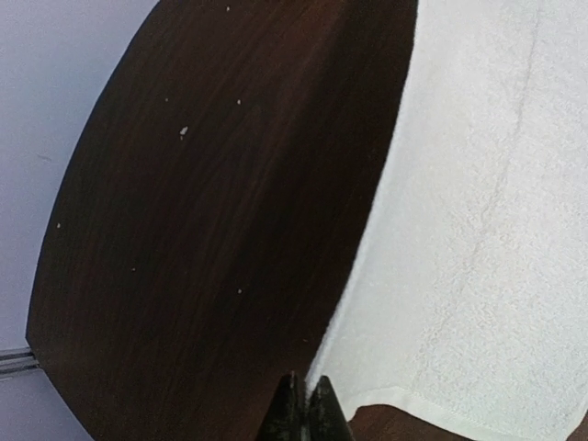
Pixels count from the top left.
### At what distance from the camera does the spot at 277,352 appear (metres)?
0.194m.

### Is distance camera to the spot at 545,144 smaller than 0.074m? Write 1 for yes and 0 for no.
0

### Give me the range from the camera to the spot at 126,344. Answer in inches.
9.3in.

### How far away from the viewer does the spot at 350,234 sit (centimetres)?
18.8cm.

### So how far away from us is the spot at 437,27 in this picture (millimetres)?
183mm.

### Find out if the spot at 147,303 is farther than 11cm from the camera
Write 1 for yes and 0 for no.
1

